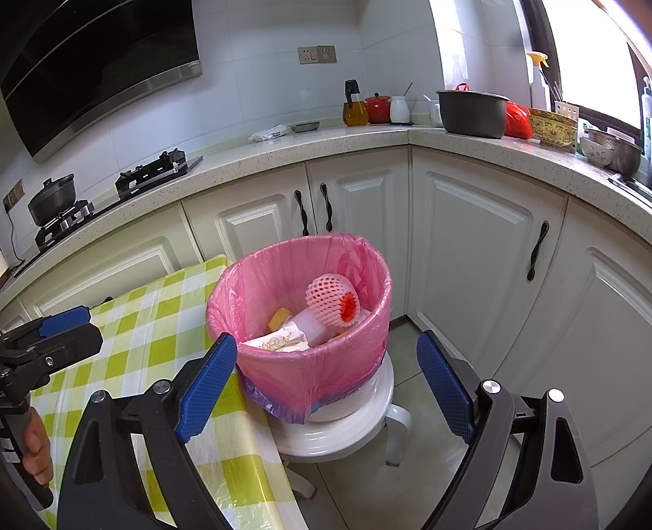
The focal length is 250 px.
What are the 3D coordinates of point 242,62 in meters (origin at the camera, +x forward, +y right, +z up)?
(0.739, -0.355, 0.863)

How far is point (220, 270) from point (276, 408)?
33.1 cm

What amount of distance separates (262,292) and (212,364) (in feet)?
1.09

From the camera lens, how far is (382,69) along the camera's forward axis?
2.647ft

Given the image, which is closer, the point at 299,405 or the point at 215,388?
the point at 215,388

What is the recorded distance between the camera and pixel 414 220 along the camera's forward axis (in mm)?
722

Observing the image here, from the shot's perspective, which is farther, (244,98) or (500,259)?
(244,98)

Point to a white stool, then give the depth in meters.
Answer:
(338, 428), 0.340 meters

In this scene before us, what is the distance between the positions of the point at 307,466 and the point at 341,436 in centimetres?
47.5

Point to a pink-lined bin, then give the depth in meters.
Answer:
(300, 367), 0.222 meters

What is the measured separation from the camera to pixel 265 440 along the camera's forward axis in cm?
24.8

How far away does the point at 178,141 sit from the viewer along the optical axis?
81.5cm

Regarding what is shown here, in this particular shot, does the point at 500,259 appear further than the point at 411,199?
No

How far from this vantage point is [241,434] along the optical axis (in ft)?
0.72

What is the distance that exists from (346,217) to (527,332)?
1.774 ft

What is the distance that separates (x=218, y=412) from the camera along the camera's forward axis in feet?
0.80

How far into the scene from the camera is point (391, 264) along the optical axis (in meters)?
0.80

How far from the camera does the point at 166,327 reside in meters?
0.37

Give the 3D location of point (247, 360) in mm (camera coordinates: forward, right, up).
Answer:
(230, -79, -90)
